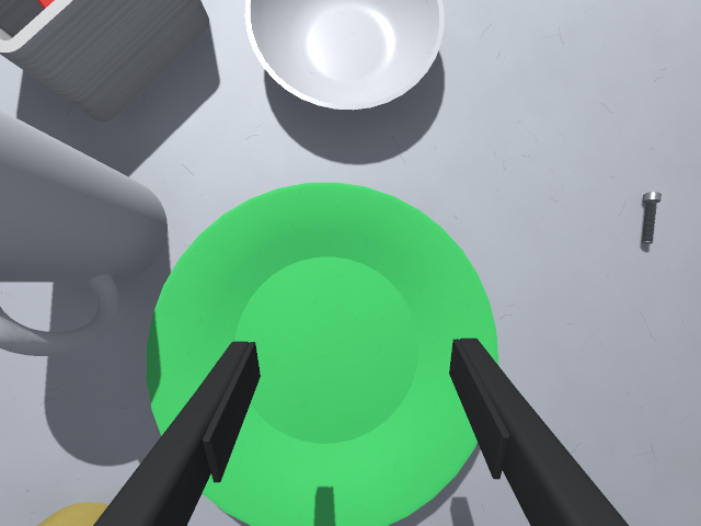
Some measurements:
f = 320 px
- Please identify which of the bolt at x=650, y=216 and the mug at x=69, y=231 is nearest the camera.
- The mug
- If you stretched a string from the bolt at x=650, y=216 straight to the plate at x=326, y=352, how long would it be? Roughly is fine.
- 9 inches
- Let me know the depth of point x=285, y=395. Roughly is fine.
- 8 inches
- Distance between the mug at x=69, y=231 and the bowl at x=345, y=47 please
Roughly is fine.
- 8 inches
